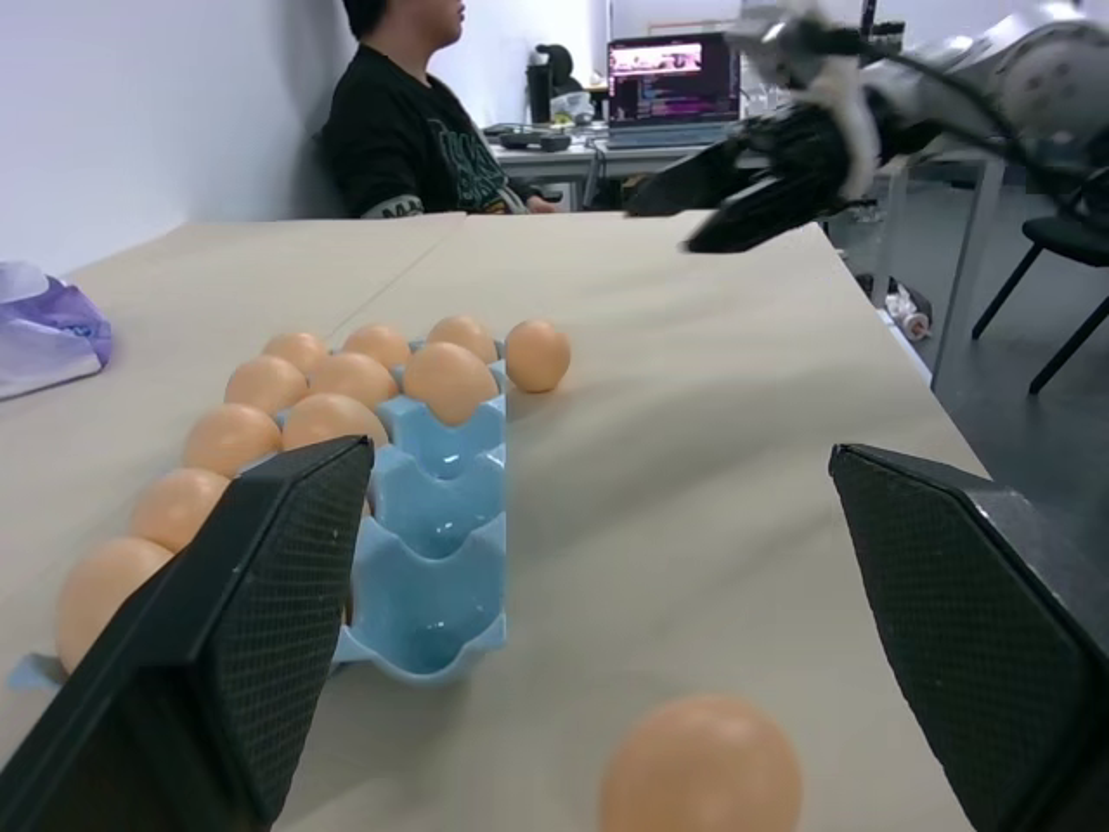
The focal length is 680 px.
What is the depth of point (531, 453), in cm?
33.7
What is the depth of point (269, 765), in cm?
6.7
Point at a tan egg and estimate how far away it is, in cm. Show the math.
Location: (706, 767)
Endpoints: (610, 764), (797, 764)
Apparent size = 797 - 610 = 187 px
Physical size ~ 4.4 cm
Distance from the camera = focal length * physical size / apparent size = 680 * 4.4 / 187 = 16.0 cm
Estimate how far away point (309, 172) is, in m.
1.068
